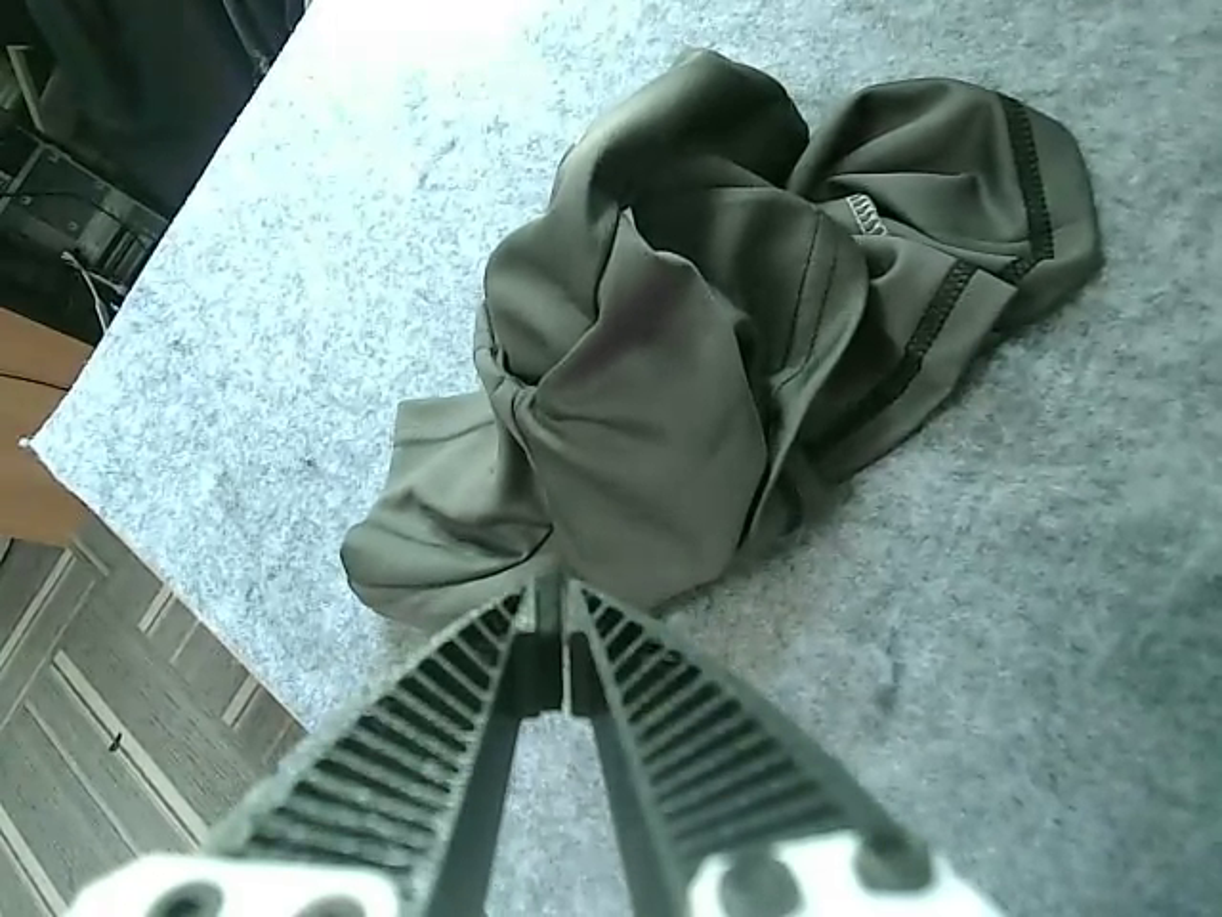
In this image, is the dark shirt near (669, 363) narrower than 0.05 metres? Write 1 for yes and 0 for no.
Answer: 0
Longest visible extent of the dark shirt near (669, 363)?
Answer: 255 millimetres
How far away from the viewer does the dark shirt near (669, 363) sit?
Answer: 219 millimetres
